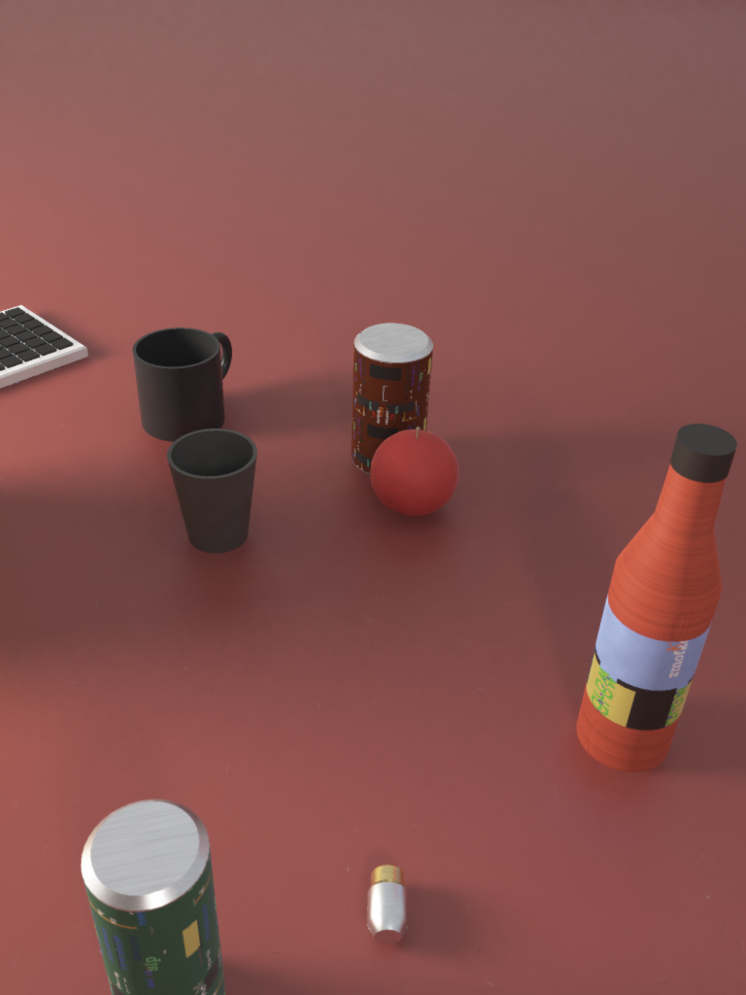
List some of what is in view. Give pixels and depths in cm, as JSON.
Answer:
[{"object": "cup", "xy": [214, 497], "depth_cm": 73.1}, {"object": "can", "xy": [388, 387], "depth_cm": 80.4}]

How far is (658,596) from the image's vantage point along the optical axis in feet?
1.755

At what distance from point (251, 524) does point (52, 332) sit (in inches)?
14.75

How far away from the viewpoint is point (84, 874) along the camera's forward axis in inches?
15.91

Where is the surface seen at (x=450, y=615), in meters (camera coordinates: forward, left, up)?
(0.726, -0.057, -0.088)

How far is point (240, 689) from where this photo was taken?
2.167 feet

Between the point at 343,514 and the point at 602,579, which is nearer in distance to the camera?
the point at 602,579

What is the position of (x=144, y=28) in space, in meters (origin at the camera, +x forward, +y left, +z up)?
(2.274, 0.532, 1.090)

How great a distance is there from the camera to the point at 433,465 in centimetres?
78.0

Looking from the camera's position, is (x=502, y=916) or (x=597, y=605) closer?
(x=502, y=916)

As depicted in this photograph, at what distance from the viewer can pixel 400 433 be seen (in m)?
0.803

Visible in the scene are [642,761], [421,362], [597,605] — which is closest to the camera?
[642,761]

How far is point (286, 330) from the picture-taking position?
108.2cm

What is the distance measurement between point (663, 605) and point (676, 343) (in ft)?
2.064

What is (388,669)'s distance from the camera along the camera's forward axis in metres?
0.680

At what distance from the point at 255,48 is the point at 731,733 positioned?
196.2 centimetres

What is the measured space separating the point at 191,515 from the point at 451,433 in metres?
0.286

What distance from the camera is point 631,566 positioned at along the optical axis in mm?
545
